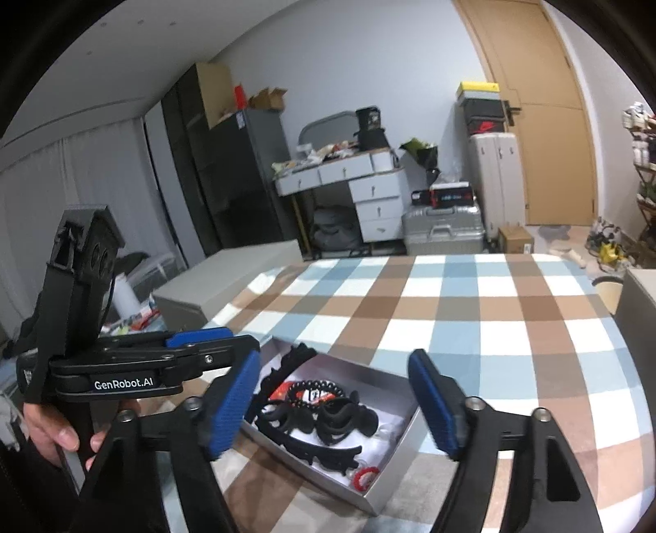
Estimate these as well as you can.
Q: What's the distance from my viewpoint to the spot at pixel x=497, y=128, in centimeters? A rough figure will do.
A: Roughly 111 centimeters.
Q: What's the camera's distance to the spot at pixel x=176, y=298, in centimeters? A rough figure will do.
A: Close to 56 centimeters.
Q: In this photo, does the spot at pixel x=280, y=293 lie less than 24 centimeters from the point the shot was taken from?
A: no
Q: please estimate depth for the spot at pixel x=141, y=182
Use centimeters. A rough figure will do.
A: Depth: 244 centimeters.
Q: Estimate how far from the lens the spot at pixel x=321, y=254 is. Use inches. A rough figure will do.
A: Looks like 82 inches.
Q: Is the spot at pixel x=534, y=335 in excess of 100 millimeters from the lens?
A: yes
